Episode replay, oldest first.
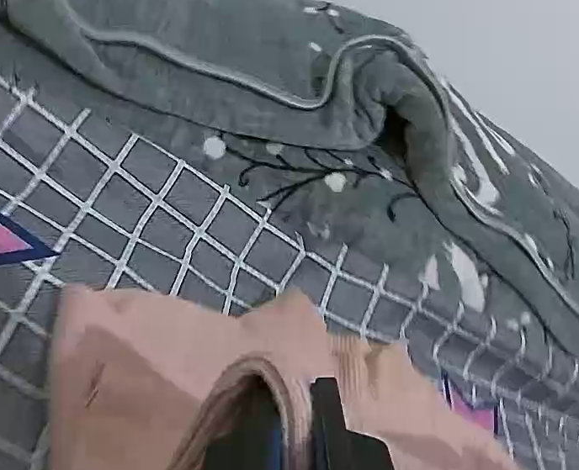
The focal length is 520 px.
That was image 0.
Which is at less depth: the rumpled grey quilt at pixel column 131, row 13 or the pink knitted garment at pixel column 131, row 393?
the pink knitted garment
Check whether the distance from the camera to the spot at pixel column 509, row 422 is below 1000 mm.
yes
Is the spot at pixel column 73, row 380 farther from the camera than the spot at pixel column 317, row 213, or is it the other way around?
the spot at pixel column 317, row 213
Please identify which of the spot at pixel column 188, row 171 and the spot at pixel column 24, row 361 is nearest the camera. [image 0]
the spot at pixel column 24, row 361
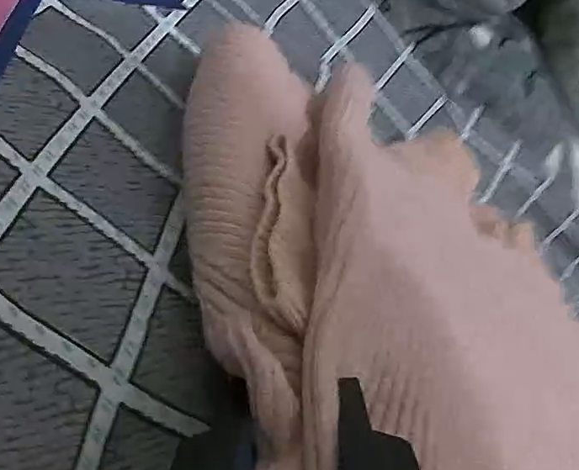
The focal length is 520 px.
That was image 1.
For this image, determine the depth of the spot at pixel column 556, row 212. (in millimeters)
405 mm
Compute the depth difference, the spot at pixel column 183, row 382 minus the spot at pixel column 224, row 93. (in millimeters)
-40 mm
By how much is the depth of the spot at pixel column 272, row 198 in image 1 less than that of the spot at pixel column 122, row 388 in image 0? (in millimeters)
102 mm
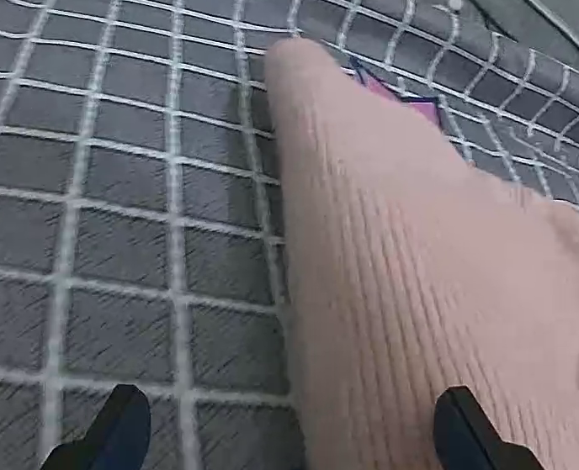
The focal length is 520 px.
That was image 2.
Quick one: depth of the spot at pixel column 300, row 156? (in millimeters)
206 mm
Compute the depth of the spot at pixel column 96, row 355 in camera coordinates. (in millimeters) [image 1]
107 mm
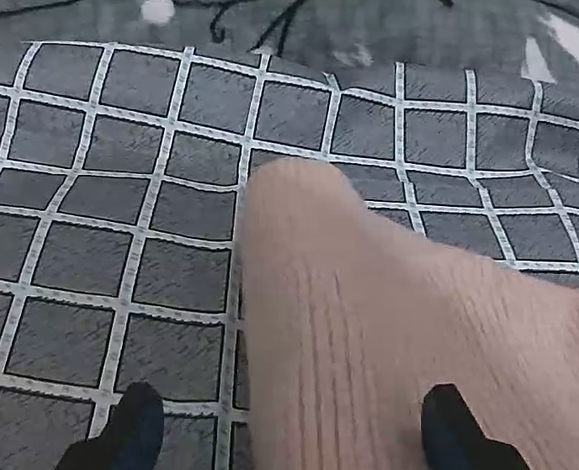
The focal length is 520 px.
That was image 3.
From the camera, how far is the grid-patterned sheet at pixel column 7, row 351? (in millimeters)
166 mm
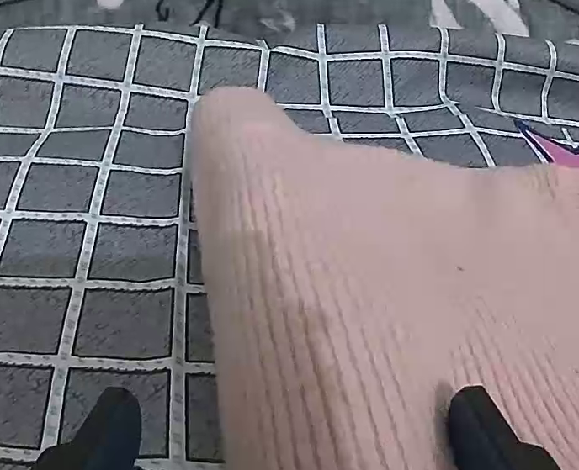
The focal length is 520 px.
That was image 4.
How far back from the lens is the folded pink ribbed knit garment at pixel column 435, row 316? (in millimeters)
133 mm
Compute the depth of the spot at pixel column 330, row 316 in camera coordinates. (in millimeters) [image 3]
139 mm
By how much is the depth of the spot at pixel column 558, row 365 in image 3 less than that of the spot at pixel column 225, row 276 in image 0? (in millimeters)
259 mm
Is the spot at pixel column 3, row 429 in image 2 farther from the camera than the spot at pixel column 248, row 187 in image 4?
no
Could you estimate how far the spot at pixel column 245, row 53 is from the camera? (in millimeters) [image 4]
321 mm
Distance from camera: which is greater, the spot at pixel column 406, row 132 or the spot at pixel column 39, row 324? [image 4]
the spot at pixel column 406, row 132
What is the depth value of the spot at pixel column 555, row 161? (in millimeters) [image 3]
291 mm
